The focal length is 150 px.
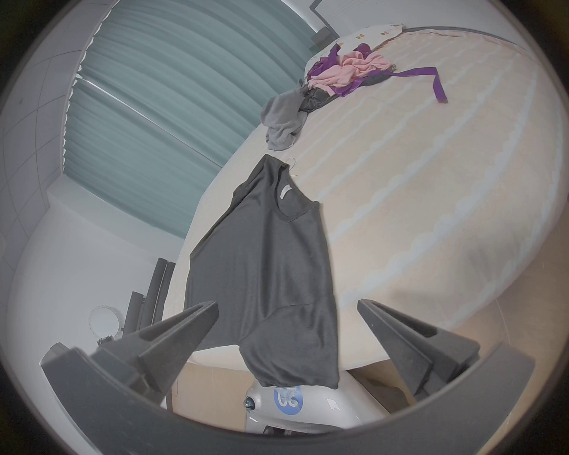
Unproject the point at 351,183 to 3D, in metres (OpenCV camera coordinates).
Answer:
(0.098, -0.062, 0.206)

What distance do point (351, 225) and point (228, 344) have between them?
0.933ft

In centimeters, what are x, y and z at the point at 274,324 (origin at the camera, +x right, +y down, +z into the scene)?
(-1.3, 12.6, 17.9)

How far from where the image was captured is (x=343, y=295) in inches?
5.83

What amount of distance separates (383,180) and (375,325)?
17.0cm

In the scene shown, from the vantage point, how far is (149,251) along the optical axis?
190.0cm

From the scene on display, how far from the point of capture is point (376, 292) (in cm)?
12.6

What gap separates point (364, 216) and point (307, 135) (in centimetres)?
32.0

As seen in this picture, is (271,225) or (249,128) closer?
(271,225)

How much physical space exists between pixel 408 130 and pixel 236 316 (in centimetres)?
41.5

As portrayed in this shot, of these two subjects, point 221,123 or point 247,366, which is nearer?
point 247,366

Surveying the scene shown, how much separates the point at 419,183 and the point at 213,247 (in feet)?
1.737

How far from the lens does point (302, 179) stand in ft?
0.981

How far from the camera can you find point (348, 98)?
12.65 inches

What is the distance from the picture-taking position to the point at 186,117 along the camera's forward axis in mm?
1183

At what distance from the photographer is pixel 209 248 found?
19.78 inches

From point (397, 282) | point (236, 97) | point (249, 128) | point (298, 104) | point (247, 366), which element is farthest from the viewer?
point (249, 128)

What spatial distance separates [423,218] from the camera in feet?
0.390

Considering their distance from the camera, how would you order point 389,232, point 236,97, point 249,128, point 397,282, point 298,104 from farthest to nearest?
point 249,128
point 236,97
point 298,104
point 389,232
point 397,282

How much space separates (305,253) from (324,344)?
11.4 cm

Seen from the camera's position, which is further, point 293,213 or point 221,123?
point 221,123

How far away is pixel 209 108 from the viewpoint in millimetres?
1181

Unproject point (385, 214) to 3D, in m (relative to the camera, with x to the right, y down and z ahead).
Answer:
(0.113, -0.015, 0.152)
